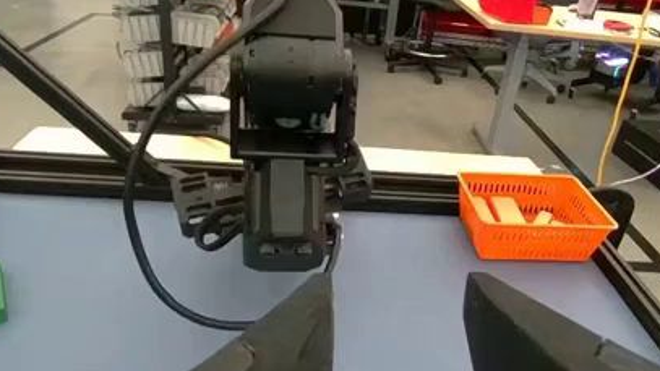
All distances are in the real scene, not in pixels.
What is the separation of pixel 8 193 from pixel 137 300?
25.4cm

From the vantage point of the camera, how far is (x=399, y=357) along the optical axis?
1.409 ft

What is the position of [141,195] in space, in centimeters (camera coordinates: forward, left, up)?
(60.9, 21.6, -1.2)

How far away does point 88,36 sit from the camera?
12.675 feet

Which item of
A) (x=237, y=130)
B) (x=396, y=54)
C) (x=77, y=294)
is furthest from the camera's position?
(x=396, y=54)

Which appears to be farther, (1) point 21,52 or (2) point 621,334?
(1) point 21,52

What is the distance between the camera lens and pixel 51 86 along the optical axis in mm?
551

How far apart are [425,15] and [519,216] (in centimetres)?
376.1

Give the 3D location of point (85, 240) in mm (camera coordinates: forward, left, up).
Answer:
(537, 249, -56)

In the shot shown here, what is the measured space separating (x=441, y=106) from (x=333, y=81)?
3213 mm

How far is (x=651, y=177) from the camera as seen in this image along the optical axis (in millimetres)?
2761

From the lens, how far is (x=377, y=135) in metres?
2.917

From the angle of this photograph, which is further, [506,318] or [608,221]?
[608,221]

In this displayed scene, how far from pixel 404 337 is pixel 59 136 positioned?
1.813 ft

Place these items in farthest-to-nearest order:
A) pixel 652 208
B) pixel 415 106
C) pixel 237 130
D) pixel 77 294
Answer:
pixel 415 106, pixel 652 208, pixel 77 294, pixel 237 130

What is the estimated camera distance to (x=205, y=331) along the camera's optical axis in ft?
1.442

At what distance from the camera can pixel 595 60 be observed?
3862 millimetres

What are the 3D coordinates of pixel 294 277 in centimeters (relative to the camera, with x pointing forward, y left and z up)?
(51.0, 3.4, -9.0)

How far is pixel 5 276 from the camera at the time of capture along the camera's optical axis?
48.0cm

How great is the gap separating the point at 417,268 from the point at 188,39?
7.955 feet

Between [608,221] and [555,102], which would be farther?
[555,102]

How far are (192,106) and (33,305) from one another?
2342 millimetres

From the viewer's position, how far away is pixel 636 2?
344.4 centimetres
